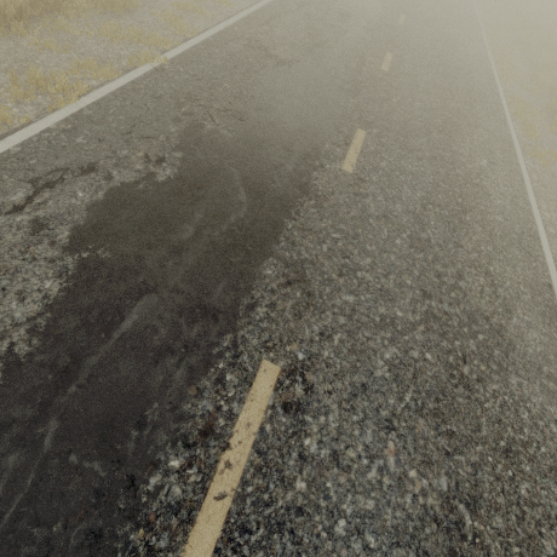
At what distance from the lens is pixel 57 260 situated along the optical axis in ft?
11.5

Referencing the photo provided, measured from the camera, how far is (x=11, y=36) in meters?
5.85

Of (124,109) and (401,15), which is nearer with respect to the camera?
(124,109)

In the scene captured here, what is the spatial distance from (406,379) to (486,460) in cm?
95

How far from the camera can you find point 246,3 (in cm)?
983

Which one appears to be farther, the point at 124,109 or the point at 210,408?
the point at 124,109

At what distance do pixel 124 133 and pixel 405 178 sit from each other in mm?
4243

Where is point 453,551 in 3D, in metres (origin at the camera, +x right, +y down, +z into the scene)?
(1.32, 2.05, 3.02)

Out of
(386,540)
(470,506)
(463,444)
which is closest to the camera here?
(386,540)

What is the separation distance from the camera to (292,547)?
2708 millimetres

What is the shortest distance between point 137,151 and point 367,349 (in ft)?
11.7

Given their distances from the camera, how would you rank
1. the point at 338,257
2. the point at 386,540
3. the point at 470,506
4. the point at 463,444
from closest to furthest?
the point at 386,540 → the point at 470,506 → the point at 463,444 → the point at 338,257

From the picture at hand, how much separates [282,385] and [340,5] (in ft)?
42.1

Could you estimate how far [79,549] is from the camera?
2.39 metres

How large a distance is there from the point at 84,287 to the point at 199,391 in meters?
1.37

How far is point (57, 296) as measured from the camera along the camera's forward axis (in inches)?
130

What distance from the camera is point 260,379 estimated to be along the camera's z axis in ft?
11.0

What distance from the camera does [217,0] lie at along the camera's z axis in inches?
366

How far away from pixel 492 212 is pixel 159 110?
5587 millimetres

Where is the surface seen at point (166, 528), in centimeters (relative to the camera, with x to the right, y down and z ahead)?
(-71, 158, 257)

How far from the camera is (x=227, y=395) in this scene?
10.5 feet

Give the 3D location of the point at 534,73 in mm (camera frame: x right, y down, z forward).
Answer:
(9715, -7797, 14080)
